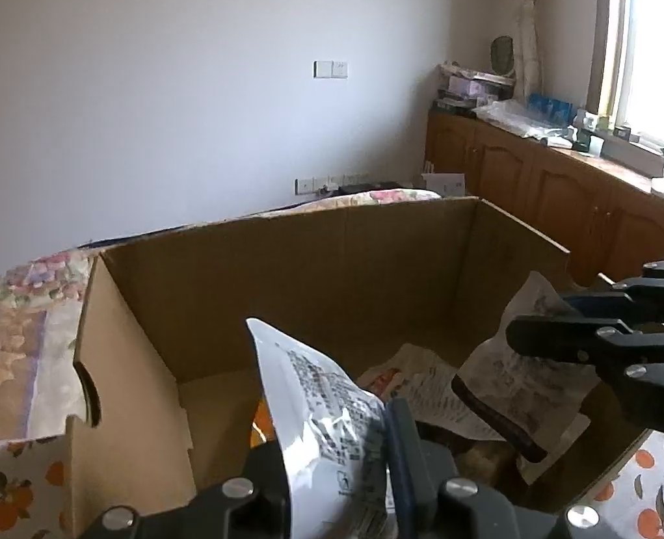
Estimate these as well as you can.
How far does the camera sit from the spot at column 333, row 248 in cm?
29cm
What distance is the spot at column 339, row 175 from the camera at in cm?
209cm
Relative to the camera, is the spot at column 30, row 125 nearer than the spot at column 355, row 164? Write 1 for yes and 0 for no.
1
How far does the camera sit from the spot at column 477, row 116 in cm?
178cm
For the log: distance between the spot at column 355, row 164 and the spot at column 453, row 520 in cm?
211cm
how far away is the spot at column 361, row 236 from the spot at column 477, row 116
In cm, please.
179cm
